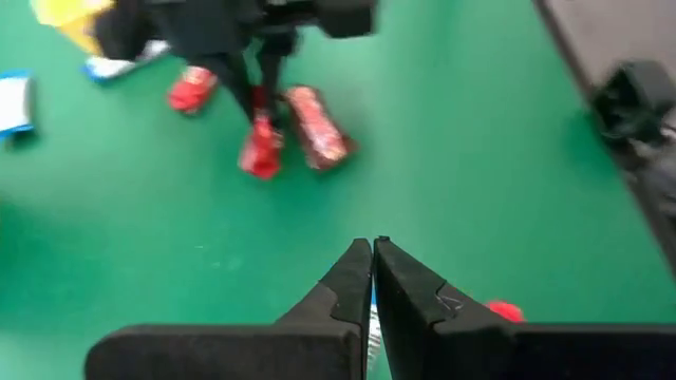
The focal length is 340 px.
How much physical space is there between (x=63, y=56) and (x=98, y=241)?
0.239 meters

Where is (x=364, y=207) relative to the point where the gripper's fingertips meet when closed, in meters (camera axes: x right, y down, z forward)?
(0.009, -0.008, 0.160)

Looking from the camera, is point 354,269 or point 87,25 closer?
point 354,269

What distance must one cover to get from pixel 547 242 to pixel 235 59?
266mm

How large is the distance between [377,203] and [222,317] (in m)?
0.141

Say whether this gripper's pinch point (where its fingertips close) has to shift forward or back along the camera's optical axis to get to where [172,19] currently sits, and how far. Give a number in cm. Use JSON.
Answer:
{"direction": "forward", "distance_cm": 6.4}

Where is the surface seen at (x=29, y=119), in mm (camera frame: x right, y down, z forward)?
(-305, -72, 332)

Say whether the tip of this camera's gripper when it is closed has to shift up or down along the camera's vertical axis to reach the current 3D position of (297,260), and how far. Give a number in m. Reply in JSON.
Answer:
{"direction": "down", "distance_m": 0.030}

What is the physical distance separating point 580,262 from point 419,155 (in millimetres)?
140

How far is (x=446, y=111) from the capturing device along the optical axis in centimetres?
30.7

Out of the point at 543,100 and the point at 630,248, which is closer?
the point at 630,248

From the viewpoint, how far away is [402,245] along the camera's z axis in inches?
10.01

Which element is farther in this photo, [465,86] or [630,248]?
[465,86]

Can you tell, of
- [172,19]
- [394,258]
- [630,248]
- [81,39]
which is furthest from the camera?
[81,39]

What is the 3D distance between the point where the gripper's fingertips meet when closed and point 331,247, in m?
0.150

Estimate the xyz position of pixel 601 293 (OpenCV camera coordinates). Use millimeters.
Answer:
(178, 69, 232)

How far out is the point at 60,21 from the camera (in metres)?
0.312

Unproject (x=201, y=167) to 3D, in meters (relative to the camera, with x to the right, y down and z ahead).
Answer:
(-0.121, -0.023, 0.295)

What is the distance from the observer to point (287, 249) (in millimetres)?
258

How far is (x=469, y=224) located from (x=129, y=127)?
31.5 cm

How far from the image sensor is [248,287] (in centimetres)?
24.7

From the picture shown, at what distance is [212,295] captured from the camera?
24.6 centimetres

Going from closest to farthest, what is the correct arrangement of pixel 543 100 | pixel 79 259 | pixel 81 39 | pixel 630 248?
pixel 630 248 < pixel 79 259 < pixel 543 100 < pixel 81 39

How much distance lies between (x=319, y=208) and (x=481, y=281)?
5.11 inches

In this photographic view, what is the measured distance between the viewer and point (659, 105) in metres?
0.236

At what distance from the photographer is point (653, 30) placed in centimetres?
33.7

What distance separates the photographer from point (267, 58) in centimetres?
23.7
